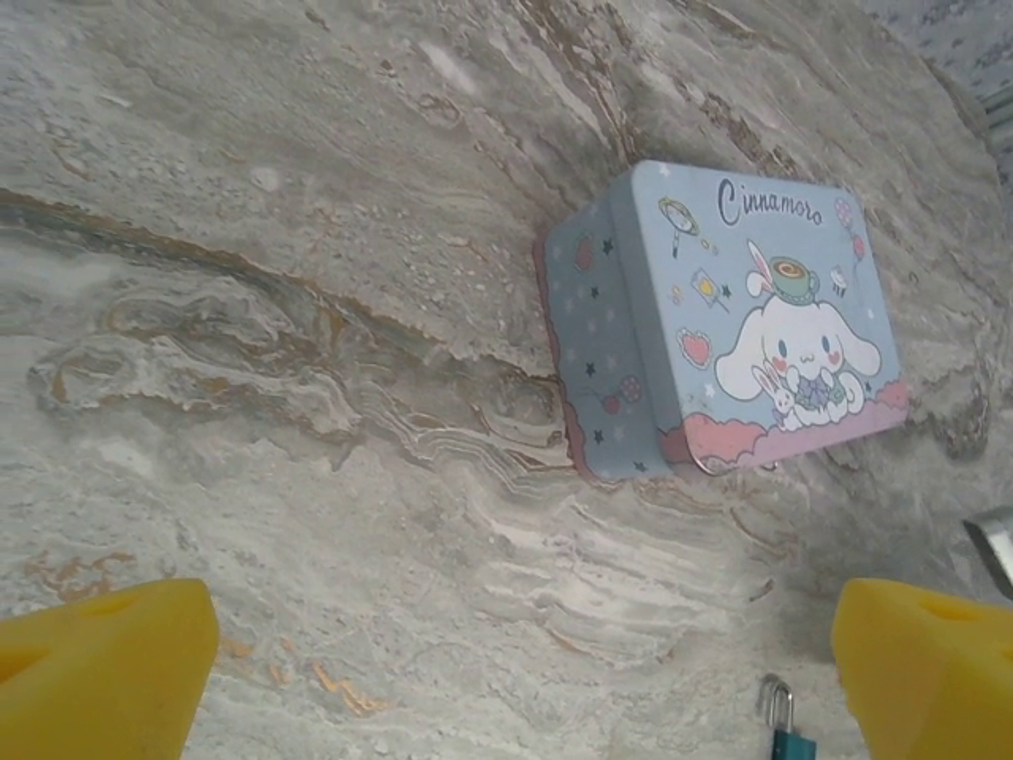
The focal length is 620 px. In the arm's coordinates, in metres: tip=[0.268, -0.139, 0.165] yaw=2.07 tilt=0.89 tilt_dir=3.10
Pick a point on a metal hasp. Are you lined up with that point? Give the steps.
Metal hasp: at (986, 537)
Spot straight below the gripper: (288, 581)
Gap right in the picture ≈ 0.300 m
Gap up in the picture ≈ 0.018 m
Picture right, in the arm's axes = (cos(yaw), sin(yaw)) = (cos(2.07), sin(2.07)) = (-0.479, 0.878)
Picture up, in the arm's axes = (-sin(yaw), cos(yaw)) = (-0.878, -0.479)
Move = gap right * picture right + gap up * picture up = 0.300 * (-0.479, 0.878) + 0.018 * (-0.878, -0.479) = (-0.160, 0.255) m
Target = tip + move = (0.268, -0.139) + (-0.160, 0.255) = (0.108, 0.116) m
Distance to move = sqrt((-0.160)^2 + 0.255^2) = 0.301 m
Lined up (within 0.02 m)? 0.301 >= 0.02, so no
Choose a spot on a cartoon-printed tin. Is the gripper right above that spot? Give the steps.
Cartoon-printed tin: at (722, 339)
Spot straight below the gripper: (288, 581)
Gap right in the picture ≈ 0.143 m
Gap up in the picture ≈ 0.094 m
Picture right, in the arm's axes = (cos(yaw), sin(yaw)) = (cos(2.07), sin(2.07)) = (-0.479, 0.878)
Picture up, in the arm's axes = (-sin(yaw), cos(yaw)) = (-0.878, -0.479)
Move = gap right * picture right + gap up * picture up = 0.143 * (-0.479, 0.878) + 0.094 * (-0.878, -0.479) = (-0.151, 0.081) m
Target = tip + move = (0.268, -0.139) + (-0.151, 0.081) = (0.117, -0.058) m
Distance to move = sqrt((-0.151)^2 + 0.081^2) = 0.171 m
Lined up (within 0.02 m)? 0.171 >= 0.02, so no
